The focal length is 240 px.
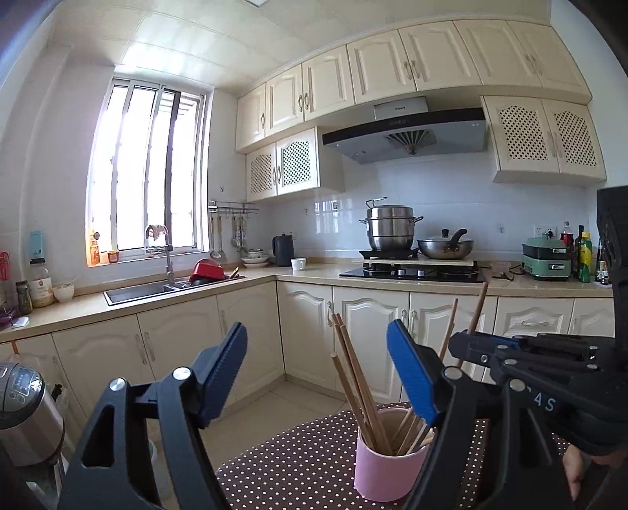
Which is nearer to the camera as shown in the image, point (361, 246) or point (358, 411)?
point (358, 411)

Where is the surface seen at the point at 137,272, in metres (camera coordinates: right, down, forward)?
(-1.123, 0.064, 1.224)

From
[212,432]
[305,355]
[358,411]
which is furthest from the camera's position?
[305,355]

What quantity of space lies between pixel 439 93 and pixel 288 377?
2.045 m

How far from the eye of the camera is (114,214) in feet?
3.566

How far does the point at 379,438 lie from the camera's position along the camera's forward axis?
0.709 feet

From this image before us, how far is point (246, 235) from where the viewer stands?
195.8 centimetres

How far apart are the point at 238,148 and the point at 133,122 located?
0.915m

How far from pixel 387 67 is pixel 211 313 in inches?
66.22

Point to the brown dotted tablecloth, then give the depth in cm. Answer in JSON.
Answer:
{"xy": [298, 463], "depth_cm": 26.9}

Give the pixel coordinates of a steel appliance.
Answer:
[23,411]

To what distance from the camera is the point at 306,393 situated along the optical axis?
1456 mm

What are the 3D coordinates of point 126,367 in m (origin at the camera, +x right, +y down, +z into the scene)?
(-0.822, 0.457, 0.736)

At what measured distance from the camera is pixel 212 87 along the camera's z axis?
1487mm

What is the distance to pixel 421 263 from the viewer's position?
1098 mm

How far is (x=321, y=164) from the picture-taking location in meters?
1.503

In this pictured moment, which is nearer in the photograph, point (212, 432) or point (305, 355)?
point (212, 432)

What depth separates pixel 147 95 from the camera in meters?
1.100

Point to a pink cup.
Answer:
[386,470]

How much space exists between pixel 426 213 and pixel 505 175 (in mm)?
584
